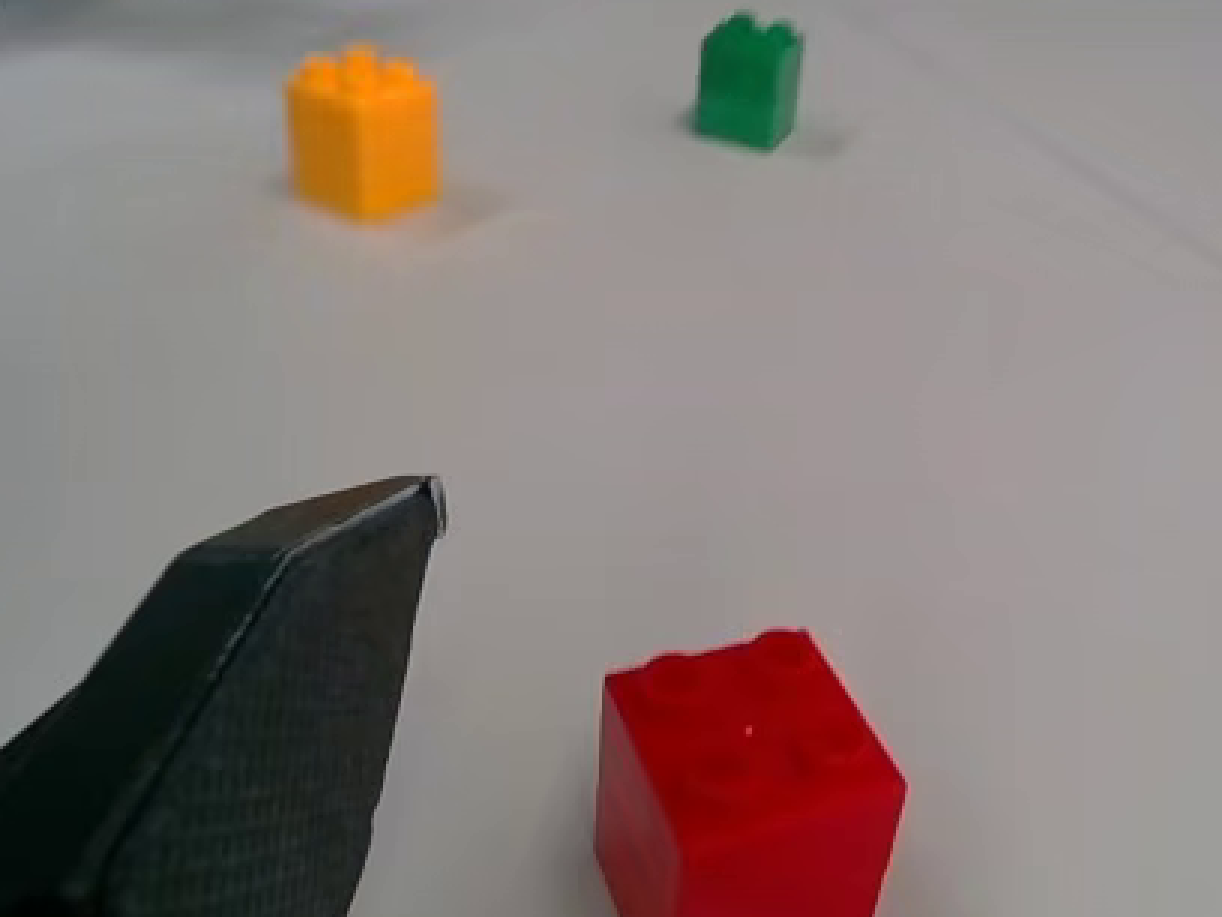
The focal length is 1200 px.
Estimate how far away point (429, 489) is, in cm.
9.8
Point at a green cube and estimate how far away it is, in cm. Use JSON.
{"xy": [753, 67], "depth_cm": 42.5}
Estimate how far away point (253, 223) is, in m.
0.34
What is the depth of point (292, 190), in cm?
35.6
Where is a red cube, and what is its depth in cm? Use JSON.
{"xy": [747, 786], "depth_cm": 14.4}
